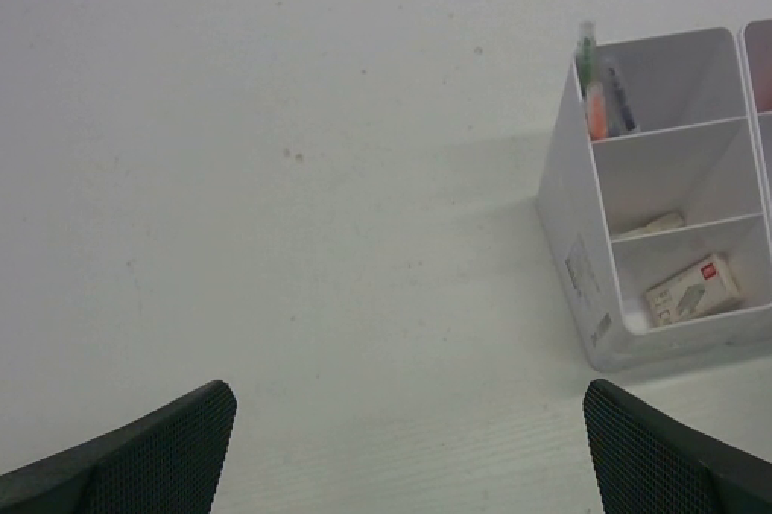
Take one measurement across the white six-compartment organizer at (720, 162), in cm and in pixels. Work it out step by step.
Physical size ≈ 18.5 cm
Edge pixels: (701, 31), (747, 340)
Apparent size = √((747 − 701)² + (340 − 31)²) = 312 px
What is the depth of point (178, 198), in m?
0.431
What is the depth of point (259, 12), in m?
0.504
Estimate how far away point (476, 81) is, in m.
0.480
